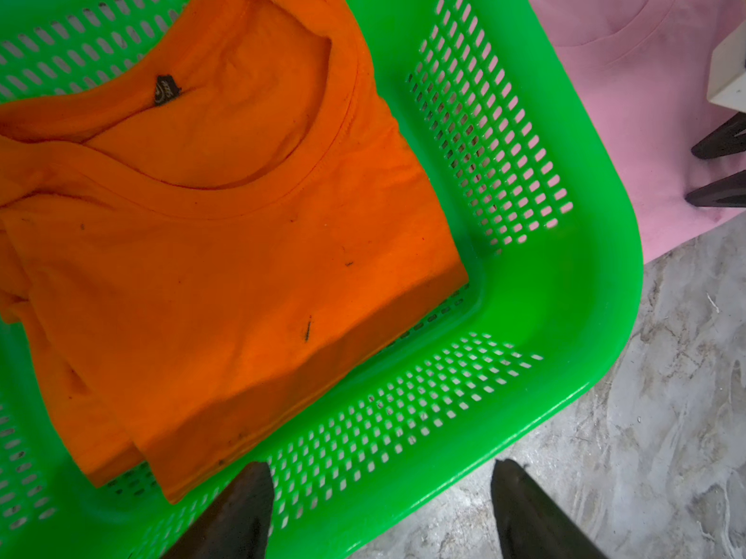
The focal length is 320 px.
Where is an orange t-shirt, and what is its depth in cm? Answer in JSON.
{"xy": [210, 247], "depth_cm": 19.5}
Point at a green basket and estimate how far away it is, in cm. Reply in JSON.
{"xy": [576, 276], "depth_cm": 16.4}
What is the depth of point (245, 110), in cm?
18.9
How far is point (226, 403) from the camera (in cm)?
19.4
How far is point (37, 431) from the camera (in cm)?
19.6
